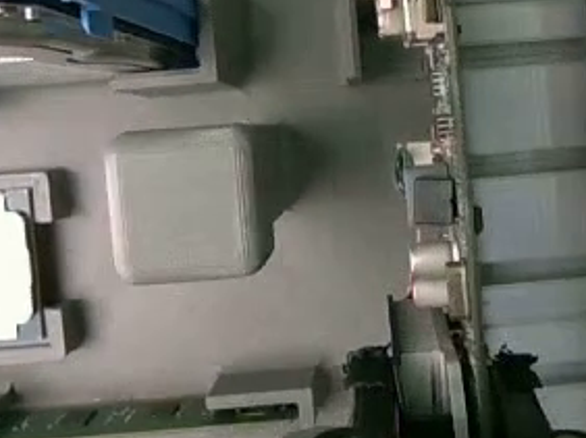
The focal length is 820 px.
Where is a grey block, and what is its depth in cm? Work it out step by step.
Pixel: (267, 387)
Edges: (208, 396), (323, 396)
Size in the image = 323 - 208 = 115 px
Physical size ≈ 3.8 cm
Depth = focal length * physical size / size in the image = 820 * 3.8 / 115 = 27.1 cm
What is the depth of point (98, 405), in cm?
28.7
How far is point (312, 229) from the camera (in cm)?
28.8
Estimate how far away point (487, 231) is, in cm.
29.4
